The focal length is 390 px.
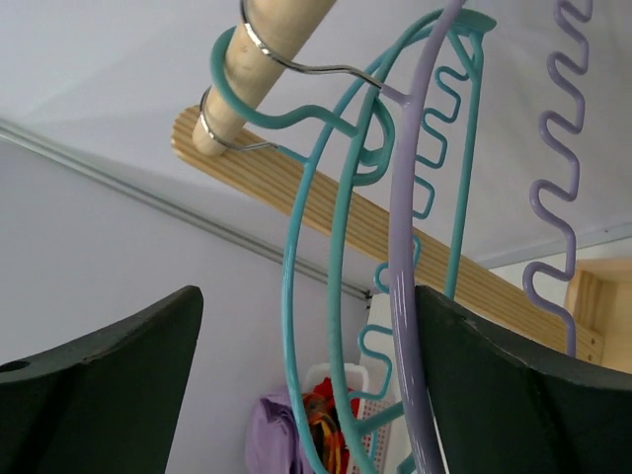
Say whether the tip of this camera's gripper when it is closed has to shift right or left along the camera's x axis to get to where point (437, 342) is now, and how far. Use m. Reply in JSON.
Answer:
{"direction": "right", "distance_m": 0.042}

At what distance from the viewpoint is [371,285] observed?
1047 millimetres

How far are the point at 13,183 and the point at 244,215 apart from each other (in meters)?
0.47

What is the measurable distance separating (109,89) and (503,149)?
58.1 centimetres

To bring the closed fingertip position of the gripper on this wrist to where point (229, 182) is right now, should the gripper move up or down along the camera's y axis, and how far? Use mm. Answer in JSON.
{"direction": "up", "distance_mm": 67}

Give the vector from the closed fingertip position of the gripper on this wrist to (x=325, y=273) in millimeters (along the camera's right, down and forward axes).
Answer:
(29, 68, 895)

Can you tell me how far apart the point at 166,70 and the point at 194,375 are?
0.63m

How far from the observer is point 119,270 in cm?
82.7

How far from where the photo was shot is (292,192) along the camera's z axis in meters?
0.33

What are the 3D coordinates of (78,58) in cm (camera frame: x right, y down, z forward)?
(-34.0, -26.0, 54.8)

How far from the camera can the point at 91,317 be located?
2.564 feet

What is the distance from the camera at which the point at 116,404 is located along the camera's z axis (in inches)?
3.32

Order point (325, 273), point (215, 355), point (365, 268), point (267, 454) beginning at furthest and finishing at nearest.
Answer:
point (325, 273) → point (365, 268) → point (215, 355) → point (267, 454)

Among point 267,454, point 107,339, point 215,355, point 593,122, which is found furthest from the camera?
point 215,355

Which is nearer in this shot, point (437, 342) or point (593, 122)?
point (437, 342)

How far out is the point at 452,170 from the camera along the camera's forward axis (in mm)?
560

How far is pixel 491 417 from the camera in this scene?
8.5 centimetres

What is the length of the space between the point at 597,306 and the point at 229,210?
27.30 inches

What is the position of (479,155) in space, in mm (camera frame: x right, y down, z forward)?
(221, -115, 520)

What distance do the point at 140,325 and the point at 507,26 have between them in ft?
1.34

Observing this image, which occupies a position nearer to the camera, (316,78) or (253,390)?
(316,78)

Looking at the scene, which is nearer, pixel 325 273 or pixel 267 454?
pixel 267 454

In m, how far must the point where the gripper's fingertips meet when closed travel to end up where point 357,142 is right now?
0.10

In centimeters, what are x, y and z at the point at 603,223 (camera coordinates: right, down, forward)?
(43.2, -2.5, 57.4)

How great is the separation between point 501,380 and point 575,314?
0.53m

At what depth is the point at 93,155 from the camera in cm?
79.1

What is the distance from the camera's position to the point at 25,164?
2.588 ft
